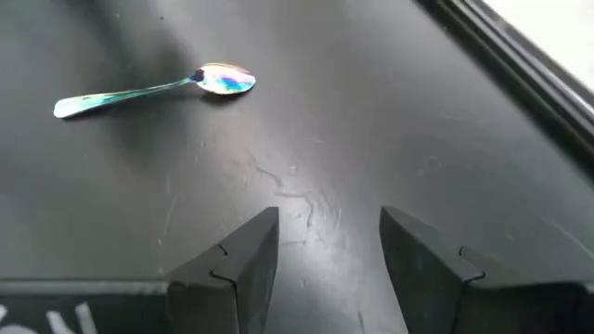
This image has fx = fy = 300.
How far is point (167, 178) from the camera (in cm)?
25.1
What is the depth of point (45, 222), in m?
0.232
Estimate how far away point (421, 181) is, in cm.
25.9
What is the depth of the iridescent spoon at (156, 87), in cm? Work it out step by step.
True size ≈ 18.0 cm
Edge pixels: (58, 101), (251, 74)
Size in the image = √((251 − 58)² + (101 − 74)²) = 195 px
Distance = focal length × true size ÷ size in the image = 300 × 18.0 ÷ 195 = 27.7 cm
